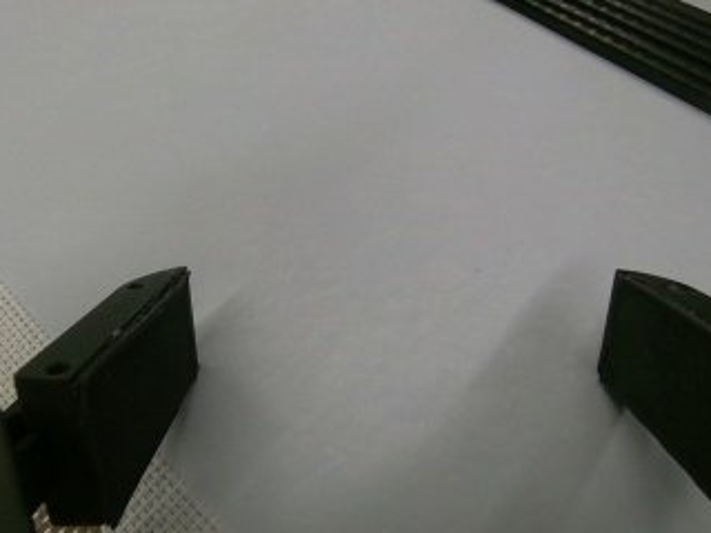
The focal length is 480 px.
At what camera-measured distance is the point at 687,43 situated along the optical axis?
139 millimetres

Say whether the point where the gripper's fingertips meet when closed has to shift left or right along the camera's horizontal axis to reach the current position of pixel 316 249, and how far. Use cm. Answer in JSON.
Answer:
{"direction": "left", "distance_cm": 1.9}

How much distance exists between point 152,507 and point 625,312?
0.090 m

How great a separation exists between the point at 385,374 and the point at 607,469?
0.045m

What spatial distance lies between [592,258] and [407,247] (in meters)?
0.042

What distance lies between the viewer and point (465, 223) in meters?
0.115

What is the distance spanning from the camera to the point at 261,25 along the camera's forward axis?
14.8cm

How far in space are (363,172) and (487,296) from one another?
0.143ft

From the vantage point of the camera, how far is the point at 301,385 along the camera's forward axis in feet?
0.319

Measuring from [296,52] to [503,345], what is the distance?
4.02 inches

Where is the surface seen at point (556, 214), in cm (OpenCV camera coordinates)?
(4.8, -1.3, 11.6)

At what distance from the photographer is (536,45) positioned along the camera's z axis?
143mm

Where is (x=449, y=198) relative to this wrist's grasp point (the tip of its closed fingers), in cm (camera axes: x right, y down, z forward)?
(1.3, -2.4, 0.5)

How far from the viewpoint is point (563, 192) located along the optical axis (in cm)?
11.9

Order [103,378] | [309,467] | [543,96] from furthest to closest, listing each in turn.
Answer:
[543,96]
[309,467]
[103,378]

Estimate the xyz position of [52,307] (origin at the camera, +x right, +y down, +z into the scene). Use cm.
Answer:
(-6.7, 0.9, 10.5)

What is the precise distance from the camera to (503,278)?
0.108 metres

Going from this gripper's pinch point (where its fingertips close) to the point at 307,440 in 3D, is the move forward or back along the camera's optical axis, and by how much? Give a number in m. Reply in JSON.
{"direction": "back", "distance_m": 0.021}

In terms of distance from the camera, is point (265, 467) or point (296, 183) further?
point (296, 183)

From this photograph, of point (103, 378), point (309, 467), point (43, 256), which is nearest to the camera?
point (103, 378)

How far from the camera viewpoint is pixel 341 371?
9.9 centimetres

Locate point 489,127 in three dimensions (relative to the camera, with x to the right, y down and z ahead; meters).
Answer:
(0.036, -0.037, 0.129)

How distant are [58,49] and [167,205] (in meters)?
0.071

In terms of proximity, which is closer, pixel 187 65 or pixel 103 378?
pixel 103 378

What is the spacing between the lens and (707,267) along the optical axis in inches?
4.30

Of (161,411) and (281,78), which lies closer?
(161,411)

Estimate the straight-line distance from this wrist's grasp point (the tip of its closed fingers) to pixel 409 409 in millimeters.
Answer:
28
